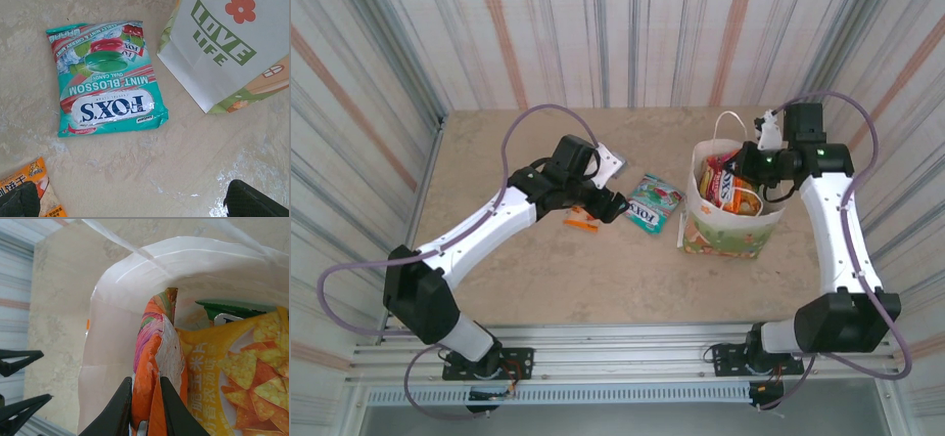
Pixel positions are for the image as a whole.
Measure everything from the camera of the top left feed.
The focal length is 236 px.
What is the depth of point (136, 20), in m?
0.329
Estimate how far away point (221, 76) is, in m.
0.260
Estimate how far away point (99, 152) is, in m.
0.290
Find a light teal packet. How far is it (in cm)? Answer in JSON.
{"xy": [107, 82], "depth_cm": 27.8}
